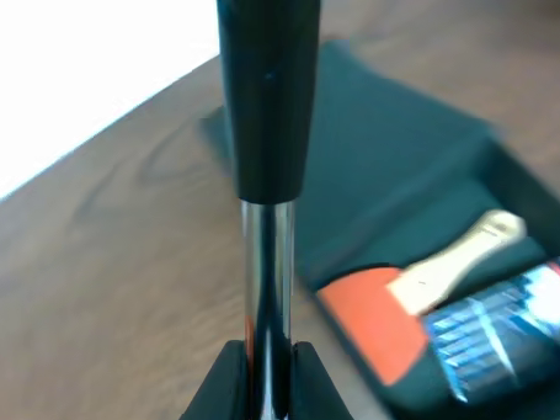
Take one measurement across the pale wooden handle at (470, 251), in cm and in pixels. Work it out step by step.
True size: about 13.2 cm
Edge pixels: (399, 302), (519, 218)
Size in pixels = sqrt((519 - 399)^2 + (302 - 218)^2) = 146 px
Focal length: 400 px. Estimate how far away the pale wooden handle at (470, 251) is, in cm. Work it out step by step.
Distance from the camera = focal length * true size / size in pixels = 400 * 13.2 / 146 = 36.2 cm
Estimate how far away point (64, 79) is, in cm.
43.0
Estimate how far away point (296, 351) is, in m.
0.085
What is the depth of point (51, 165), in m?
0.516
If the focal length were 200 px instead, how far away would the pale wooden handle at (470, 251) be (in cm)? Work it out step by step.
Distance from the camera = focal length * true size / size in pixels = 200 * 13.2 / 146 = 18.1 cm
